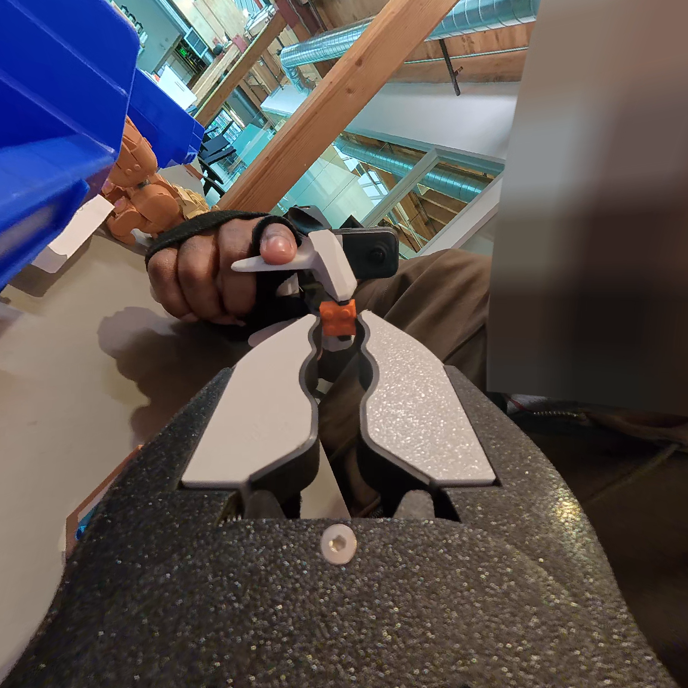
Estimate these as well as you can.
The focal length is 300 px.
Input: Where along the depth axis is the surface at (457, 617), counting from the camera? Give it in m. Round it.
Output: Roughly 0.04 m
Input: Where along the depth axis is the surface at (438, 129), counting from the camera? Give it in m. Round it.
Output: Roughly 2.99 m
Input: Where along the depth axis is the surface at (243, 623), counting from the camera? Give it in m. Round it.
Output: Roughly 0.04 m
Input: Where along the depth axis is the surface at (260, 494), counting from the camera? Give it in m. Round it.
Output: Roughly 0.06 m
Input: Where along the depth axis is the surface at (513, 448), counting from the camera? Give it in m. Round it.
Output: Roughly 0.07 m
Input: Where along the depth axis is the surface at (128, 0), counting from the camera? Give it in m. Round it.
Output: Roughly 4.40 m
